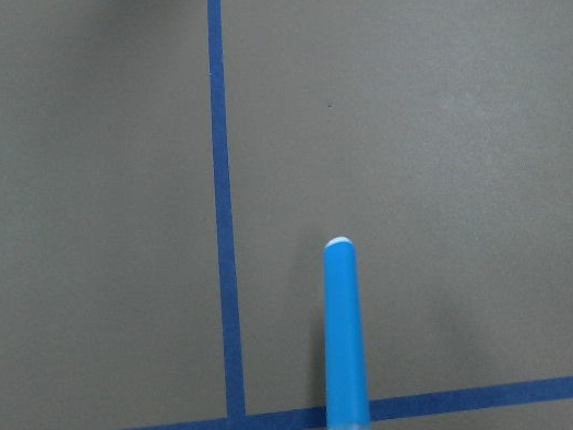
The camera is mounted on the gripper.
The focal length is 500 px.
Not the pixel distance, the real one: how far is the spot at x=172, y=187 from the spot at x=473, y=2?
9.3 in
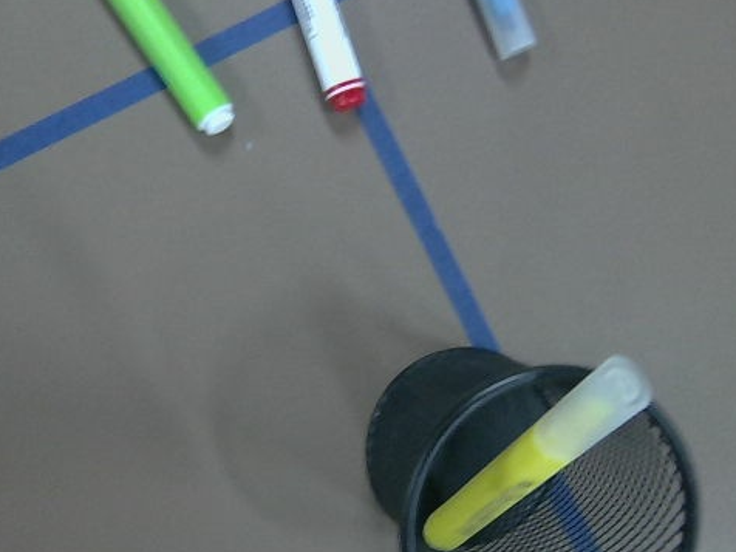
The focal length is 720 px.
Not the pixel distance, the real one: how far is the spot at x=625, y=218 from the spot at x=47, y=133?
9.4 in
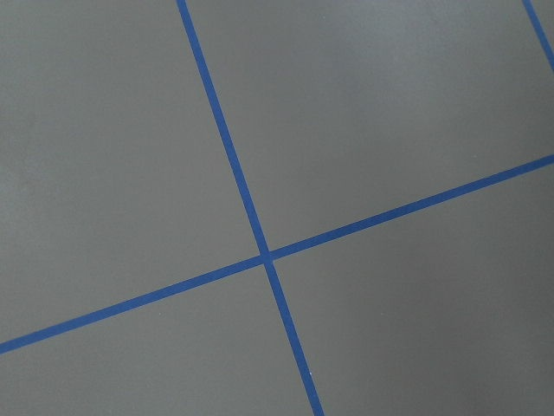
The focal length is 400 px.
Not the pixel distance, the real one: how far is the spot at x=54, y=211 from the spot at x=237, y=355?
10.0 in
